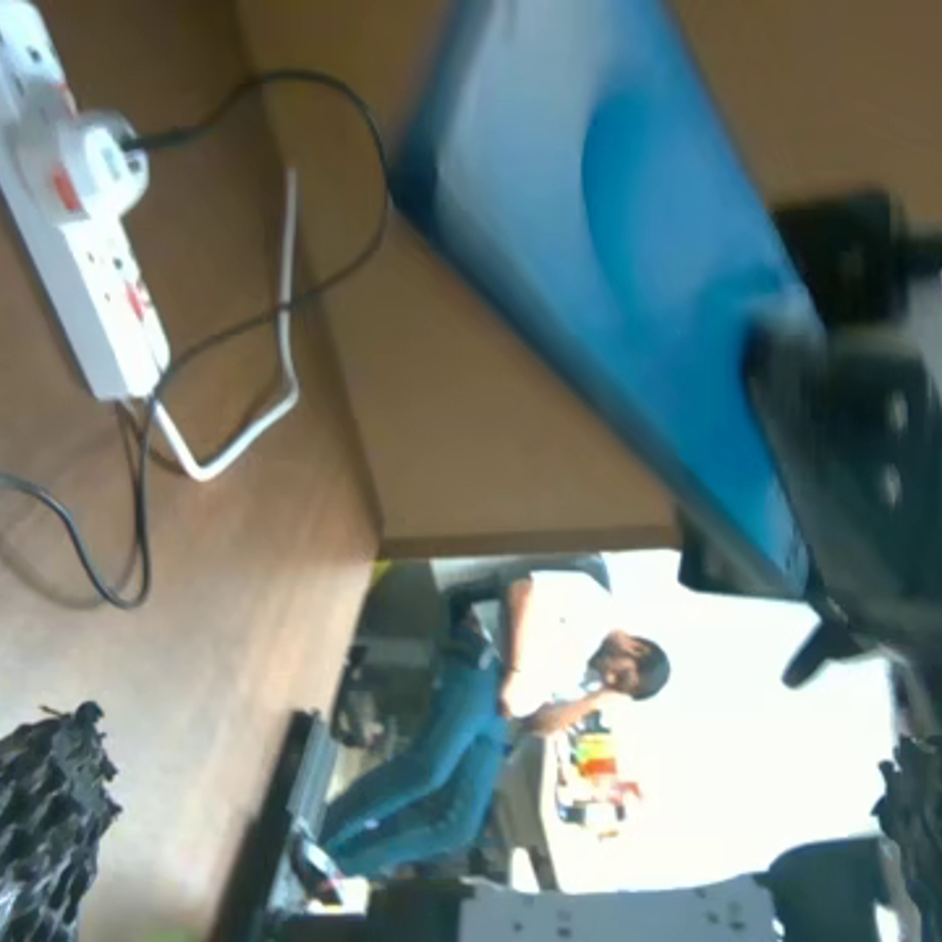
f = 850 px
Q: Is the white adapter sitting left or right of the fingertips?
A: left
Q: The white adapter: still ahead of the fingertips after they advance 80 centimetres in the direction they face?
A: no
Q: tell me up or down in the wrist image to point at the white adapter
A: up
